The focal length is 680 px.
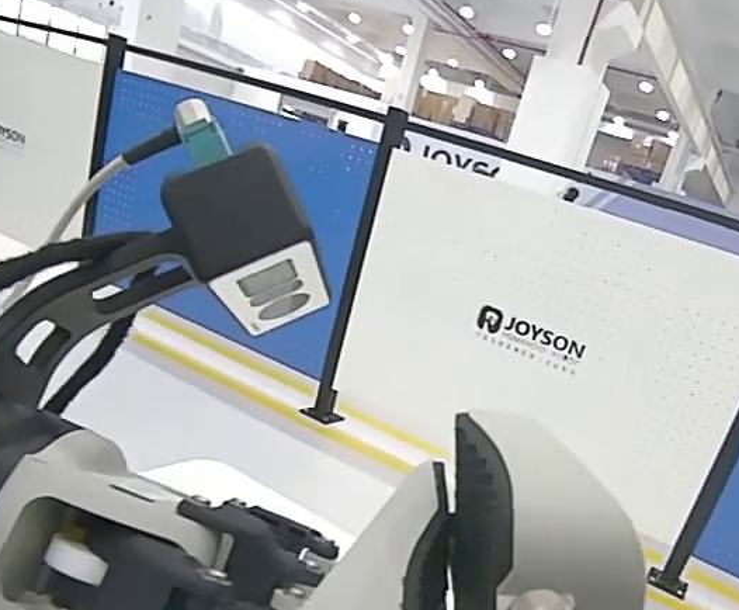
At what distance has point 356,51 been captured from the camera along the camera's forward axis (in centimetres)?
675.0

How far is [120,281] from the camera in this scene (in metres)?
0.233

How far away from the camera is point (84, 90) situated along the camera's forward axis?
269.4cm

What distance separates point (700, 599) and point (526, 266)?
1.113 metres

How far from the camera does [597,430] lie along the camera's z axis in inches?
76.06

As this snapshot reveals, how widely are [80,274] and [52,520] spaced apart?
7.6cm

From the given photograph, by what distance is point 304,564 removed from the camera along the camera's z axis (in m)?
0.186

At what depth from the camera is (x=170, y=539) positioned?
0.560 feet

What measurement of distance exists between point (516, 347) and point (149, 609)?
1.965m

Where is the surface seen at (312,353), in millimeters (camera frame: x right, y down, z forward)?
(-219, 204, 2499)

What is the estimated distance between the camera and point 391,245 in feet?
7.476

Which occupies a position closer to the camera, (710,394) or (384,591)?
(384,591)

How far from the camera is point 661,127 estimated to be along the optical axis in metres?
6.477

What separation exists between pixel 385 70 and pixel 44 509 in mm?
6909

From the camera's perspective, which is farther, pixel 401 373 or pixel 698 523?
pixel 401 373

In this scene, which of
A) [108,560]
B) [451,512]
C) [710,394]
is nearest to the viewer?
[451,512]

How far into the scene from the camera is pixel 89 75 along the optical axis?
8.808 ft

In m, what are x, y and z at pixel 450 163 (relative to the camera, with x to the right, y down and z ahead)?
(0.233, -0.406, 2.164)

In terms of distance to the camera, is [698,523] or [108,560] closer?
[108,560]

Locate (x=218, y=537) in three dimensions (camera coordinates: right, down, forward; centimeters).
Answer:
(-4.0, 6.2, 17.6)

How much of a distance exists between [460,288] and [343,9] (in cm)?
520.0

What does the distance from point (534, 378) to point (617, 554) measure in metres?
2.007

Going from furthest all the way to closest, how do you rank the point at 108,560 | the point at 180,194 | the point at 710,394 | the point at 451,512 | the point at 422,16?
the point at 422,16 → the point at 710,394 → the point at 180,194 → the point at 108,560 → the point at 451,512
